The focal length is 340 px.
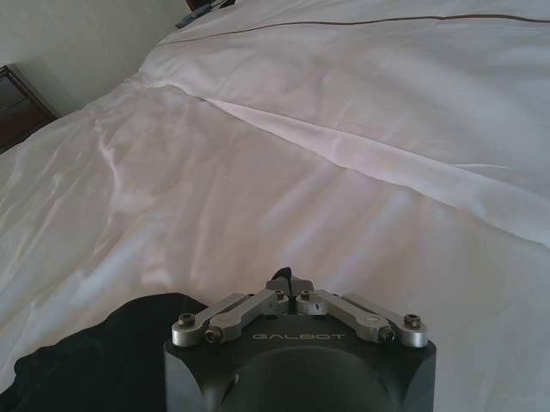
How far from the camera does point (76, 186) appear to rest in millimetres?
651

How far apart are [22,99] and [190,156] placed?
103.94 inches

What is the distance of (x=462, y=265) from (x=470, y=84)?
15.6 centimetres

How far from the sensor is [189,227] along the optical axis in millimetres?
387

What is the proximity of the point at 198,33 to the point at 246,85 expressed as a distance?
0.571 meters

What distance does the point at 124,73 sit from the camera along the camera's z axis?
121.58 inches

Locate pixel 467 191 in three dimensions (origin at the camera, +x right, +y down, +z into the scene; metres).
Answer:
(0.137, -0.012, 0.235)

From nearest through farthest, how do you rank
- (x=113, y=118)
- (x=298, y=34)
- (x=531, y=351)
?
(x=531, y=351) → (x=298, y=34) → (x=113, y=118)

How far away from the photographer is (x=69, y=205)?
591 millimetres

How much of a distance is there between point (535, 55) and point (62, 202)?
701 mm

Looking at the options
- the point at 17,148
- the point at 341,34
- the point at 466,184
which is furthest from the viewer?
the point at 17,148

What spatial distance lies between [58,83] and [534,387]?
139.52 inches

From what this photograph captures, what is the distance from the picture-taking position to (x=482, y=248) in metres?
0.221

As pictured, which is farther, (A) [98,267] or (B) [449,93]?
(A) [98,267]

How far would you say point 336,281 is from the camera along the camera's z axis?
0.258 metres

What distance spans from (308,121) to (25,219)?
0.576m

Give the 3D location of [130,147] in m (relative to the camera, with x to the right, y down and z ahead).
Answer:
(-0.286, -0.124, 0.678)

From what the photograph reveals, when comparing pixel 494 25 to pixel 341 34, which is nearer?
pixel 494 25

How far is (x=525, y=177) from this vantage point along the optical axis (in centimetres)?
21.3

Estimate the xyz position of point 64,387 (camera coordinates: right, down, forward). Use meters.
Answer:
(-0.178, 0.155, 0.287)

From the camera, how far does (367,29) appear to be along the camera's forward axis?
432 millimetres

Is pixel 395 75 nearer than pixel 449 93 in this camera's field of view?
No

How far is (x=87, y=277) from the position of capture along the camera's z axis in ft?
1.320
